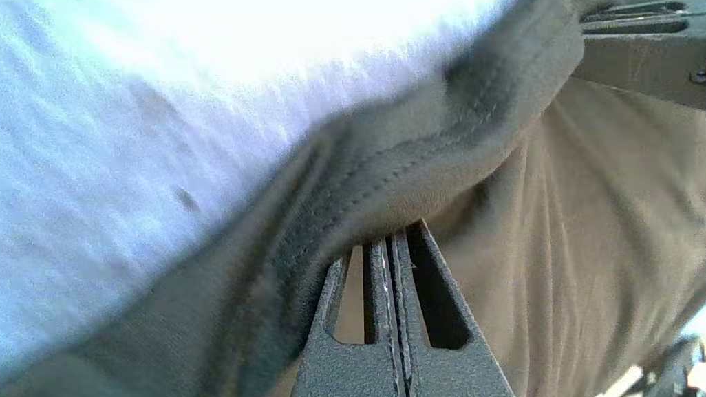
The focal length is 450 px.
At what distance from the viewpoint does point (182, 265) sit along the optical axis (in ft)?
0.371

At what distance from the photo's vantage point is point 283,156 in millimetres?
126

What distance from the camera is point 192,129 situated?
0.111m

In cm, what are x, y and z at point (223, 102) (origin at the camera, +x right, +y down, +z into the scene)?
(-3.3, -2.4, 11.6)

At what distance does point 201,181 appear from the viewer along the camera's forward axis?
0.114 metres

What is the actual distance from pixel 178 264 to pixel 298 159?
4.4cm

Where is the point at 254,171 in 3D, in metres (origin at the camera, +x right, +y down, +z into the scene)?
(-0.027, -0.007, 0.122)

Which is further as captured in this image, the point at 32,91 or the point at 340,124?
the point at 340,124

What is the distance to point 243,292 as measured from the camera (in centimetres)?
12.1

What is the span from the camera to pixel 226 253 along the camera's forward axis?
11.8 centimetres

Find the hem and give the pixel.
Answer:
(384, 169)

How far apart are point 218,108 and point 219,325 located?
5.7 cm

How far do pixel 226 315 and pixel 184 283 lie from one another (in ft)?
0.048

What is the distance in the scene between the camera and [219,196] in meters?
0.117

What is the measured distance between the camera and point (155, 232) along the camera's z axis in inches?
4.32

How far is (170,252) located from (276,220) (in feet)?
0.096
